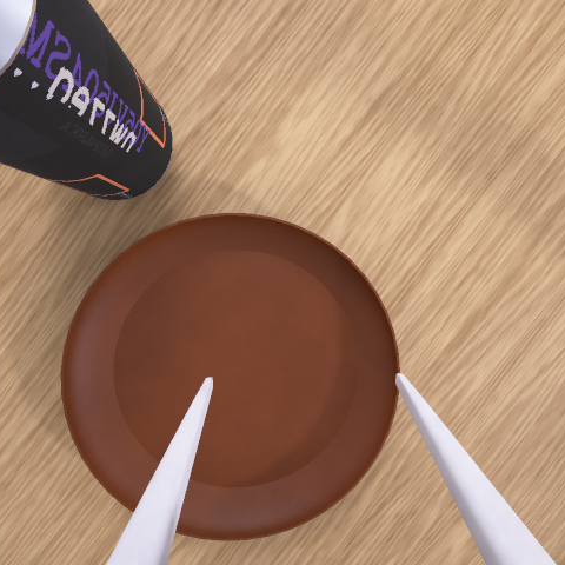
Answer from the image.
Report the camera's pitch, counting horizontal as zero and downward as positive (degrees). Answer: 85 degrees
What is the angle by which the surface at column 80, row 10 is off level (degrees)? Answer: 90 degrees
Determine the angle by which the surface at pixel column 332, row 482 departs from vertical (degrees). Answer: 45 degrees
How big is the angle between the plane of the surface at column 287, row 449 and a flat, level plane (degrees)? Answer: 0 degrees
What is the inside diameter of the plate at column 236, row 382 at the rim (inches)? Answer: 7.2 inches
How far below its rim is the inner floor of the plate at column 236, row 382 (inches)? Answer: 0.7 inches
